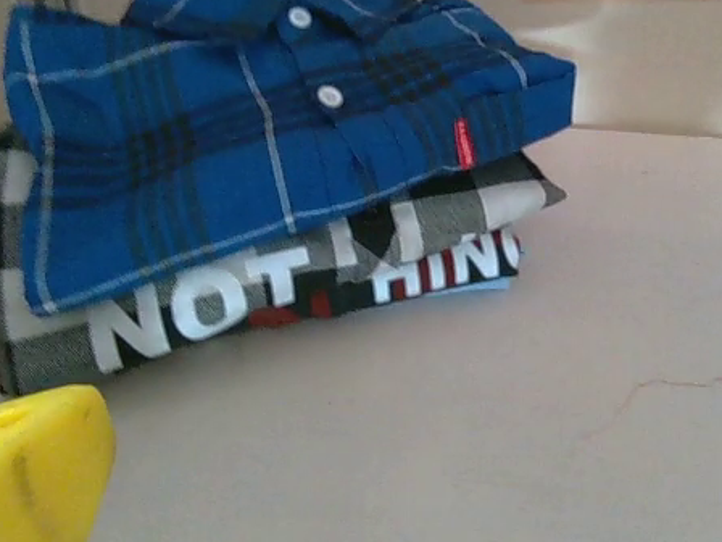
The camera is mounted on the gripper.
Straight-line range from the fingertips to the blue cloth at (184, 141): 9.9in.
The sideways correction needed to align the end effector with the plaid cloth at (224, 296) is 3.7in to the left.
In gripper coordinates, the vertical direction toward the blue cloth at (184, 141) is down.
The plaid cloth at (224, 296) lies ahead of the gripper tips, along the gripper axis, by 6.9in.
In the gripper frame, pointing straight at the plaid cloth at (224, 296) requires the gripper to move down.
